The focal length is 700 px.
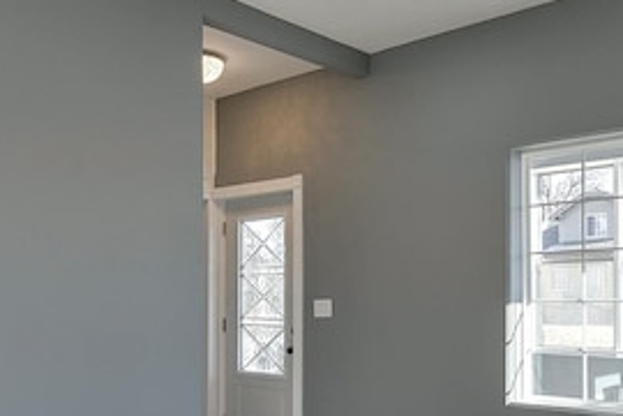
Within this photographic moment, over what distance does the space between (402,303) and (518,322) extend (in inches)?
32.8

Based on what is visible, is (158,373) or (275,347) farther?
(275,347)

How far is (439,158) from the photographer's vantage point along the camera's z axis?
440 cm

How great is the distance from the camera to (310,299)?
16.8 feet

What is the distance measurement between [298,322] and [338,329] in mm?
397

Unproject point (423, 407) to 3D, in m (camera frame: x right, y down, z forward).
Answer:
(0.72, 1.28, 4.29)

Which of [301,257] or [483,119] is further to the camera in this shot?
[301,257]

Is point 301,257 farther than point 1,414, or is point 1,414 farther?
point 301,257

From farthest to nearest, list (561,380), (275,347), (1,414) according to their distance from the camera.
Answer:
(275,347) → (561,380) → (1,414)

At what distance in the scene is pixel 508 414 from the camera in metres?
3.84

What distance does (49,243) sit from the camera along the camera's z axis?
129 inches

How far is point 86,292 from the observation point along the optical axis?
337 cm

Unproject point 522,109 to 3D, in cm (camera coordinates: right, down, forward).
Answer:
(123, -56, 400)

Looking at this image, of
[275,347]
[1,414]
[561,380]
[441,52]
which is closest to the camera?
[1,414]

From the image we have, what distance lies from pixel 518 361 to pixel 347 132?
2.00m

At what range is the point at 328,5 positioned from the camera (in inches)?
162

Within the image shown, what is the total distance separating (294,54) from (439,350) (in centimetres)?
202

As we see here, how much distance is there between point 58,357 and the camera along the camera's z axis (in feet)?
10.6

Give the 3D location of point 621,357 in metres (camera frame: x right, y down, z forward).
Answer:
(1.66, 0.79, 3.47)

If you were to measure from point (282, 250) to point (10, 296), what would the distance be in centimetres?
251

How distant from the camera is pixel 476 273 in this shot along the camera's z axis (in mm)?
4124

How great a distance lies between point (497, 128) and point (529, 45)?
0.50 meters

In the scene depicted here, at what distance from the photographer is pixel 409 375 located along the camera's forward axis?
173 inches
